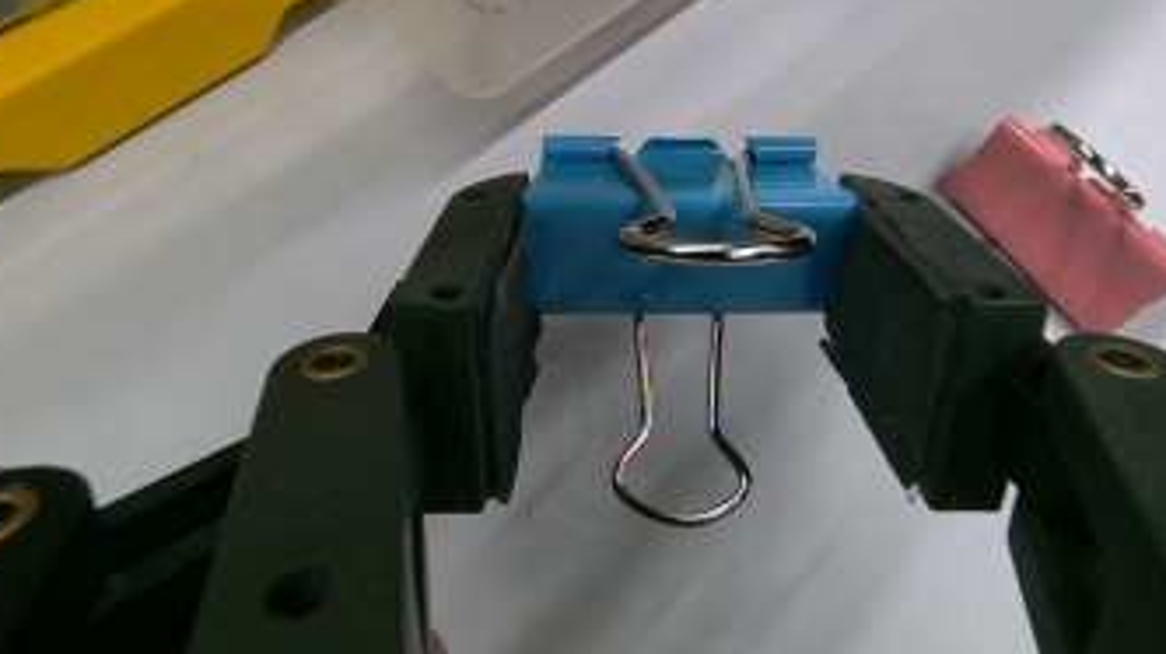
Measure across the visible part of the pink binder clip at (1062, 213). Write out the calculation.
Actual size ≈ 4.1 cm
Edges: (988, 139), (1151, 302)
Size in pixels = sqrt((1151 - 988)^2 + (302 - 139)^2) = 231 px
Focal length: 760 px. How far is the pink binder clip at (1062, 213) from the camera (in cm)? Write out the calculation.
Depth = focal length * actual size / size in pixels = 760 * 4.1 / 231 = 13.5 cm
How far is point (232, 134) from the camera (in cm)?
16.6
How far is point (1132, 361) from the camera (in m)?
0.070
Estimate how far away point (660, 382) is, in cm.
13.9
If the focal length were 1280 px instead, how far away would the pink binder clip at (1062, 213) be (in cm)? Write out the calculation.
Depth = focal length * actual size / size in pixels = 1280 * 4.1 / 231 = 22.7 cm
